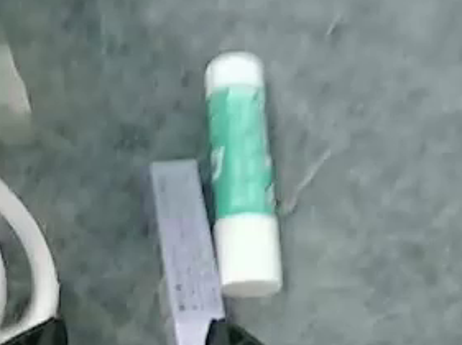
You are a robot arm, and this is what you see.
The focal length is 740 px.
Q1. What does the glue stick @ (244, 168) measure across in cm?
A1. around 2.0 centimeters

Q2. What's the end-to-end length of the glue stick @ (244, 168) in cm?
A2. around 8.0 centimeters

